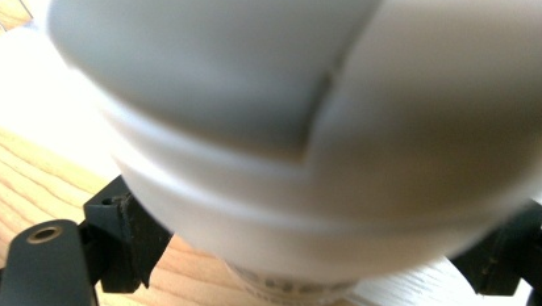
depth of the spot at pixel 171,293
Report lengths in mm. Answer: 132 mm
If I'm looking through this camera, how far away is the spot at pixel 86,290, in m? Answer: 0.049 m
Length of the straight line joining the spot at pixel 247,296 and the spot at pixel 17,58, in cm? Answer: 24.1 cm
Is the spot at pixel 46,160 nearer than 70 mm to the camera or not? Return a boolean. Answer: false
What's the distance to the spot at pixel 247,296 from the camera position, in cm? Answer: 12.3 cm
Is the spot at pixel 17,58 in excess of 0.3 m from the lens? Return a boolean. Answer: false
